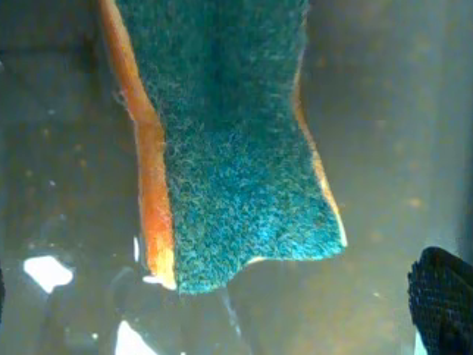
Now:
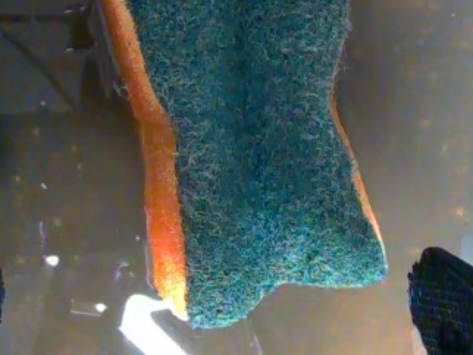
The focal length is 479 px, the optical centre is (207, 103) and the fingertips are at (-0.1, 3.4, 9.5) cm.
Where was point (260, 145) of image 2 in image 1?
[235, 139]
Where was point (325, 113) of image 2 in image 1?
[287, 111]
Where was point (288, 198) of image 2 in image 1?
[259, 183]
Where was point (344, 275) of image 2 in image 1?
[307, 248]
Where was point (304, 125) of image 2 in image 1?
[270, 121]
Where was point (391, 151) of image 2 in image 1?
[353, 149]
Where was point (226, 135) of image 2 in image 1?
[206, 129]
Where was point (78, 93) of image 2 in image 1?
[82, 102]
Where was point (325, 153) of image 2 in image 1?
[288, 143]
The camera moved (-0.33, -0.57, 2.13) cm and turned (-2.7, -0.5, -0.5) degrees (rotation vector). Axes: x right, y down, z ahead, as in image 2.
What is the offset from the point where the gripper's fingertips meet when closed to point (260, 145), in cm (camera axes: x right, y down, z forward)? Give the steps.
In image 1: (235, 139)
Lens distortion: small
Without the rotation = (235, 139) rotated by (2.7, 0.5, 0.5) degrees = (239, 117)
Parallax in y = 117 - 145 = -28 px
Pixels from centre = 117 - 103 = 14 px
Depth = (focal length * move down - pixels from centre * move ahead) / parallax = (479 * (-0.57) - 14 * 2.13) / (-28) = (-273.03 - 29.82) / (-28) = -302.85 / (-28) = 10.8 cm
Right of the camera = (x - centre x) * depth / focal length = (260 - 207) * 10.8 / 479 = 1.2 cm
Down from the camera = (y - centre y) * depth / focal length = (145 - 103) * 10.8 / 479 = 0.9 cm
From the fingertips = (right, down, depth) - fingertips = (1.2, 0.9, 10.8) - (-0.1, 3.4, 9.5) = (1.3, -2.5, 1.3) cm
Is that point where the fingertips would close? no
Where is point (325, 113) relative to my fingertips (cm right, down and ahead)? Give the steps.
In image 1: (287, 111)
Lens distortion: small
Without the rotation = (287, 111) rotated by (2.7, 0.5, 0.5) degrees = (291, 89)
Parallax in x = 291 - 325 = -34 px
Pixels from centre = 291 - 207 = 84 px
Depth = (focal length * move right - pixels from centre * move ahead) / parallax = (479 * (-0.33) - 84 * 2.13) / (-34) = (-158.07 - 178.92) / (-34) = -336.99 / (-34) = 9.9 cm
Right of the camera = (x - centre x) * depth / focal length = (325 - 207) * 9.9 / 479 = 2.4 cm
Down from the camera = (y - centre y) * depth / focal length = (113 - 103) * 9.9 / 479 = 0.2 cm
From the fingertips = (right, down, depth) - fingertips = (2.4, 0.2, 9.9) - (-0.1, 3.4, 9.5) = (2.5, -3.2, 0.4) cm
Is that point where the fingertips would close? no
